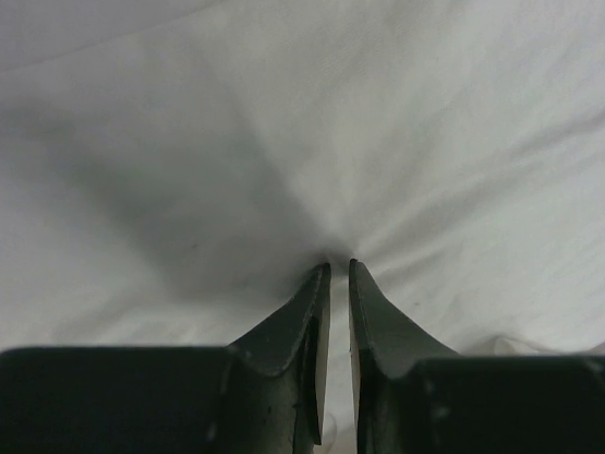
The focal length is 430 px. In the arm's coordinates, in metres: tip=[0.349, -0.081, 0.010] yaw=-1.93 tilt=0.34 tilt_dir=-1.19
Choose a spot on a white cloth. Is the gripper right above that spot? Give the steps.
White cloth: pixel (213, 122)
Where the gripper would land: (335, 268)
Gap right in the picture ≈ -0.031 m
Gap up in the picture ≈ 0.061 m
Picture right, in the arm's axes = (cos(yaw), sin(yaw)) = (cos(-1.93), sin(-1.93)) = (-0.352, -0.936)
Picture up, in the arm's axes = (-sin(yaw), cos(yaw)) = (0.936, -0.352)
Move = gap right × picture right + gap up × picture up = -0.031 × (-0.352, -0.936) + 0.061 × (0.936, -0.352) = (0.068, 0.008) m
Target = tip + move = (0.349, -0.081) + (0.068, 0.008) = (0.417, -0.073) m
Length of the move = √(0.068² + 0.008²) = 0.068 m
Lined up (within 0.02 m)? 0.068 ≥ 0.02, so no
